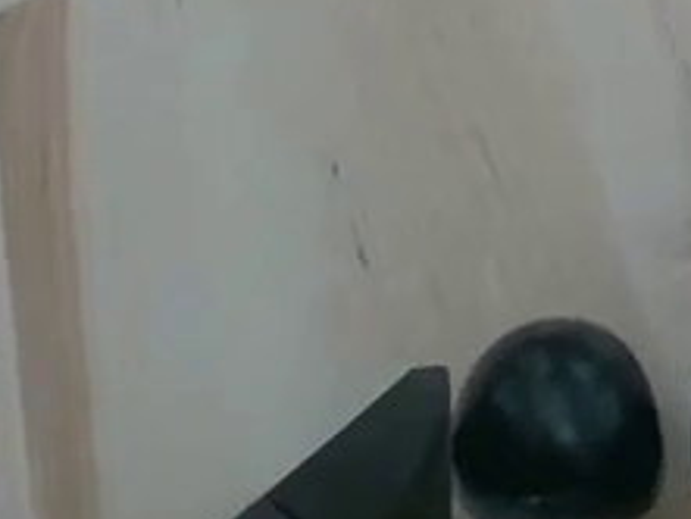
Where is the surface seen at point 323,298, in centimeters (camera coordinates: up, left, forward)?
(-0.5, 0.2, 14.0)

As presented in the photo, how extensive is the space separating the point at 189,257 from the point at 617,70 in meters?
0.066

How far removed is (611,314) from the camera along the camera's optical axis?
126 mm

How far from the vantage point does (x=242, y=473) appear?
0.453 feet

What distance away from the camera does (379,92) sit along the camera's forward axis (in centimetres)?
14.5

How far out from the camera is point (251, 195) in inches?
5.83

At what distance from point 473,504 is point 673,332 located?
0.035m

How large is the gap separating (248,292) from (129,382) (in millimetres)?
21

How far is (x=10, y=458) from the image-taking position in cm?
15.1

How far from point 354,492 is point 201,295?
75mm

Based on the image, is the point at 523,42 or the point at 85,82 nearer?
the point at 523,42

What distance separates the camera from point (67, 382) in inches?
5.94

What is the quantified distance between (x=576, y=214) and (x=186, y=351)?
0.057m

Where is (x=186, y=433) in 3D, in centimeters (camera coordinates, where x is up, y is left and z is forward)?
(-2.3, 2.1, 14.3)

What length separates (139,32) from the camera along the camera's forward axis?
162 millimetres

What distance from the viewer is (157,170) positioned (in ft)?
0.507

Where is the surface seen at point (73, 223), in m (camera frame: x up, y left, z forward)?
(0.005, 0.040, 0.157)

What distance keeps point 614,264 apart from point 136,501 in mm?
72

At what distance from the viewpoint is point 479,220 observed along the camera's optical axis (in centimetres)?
13.5
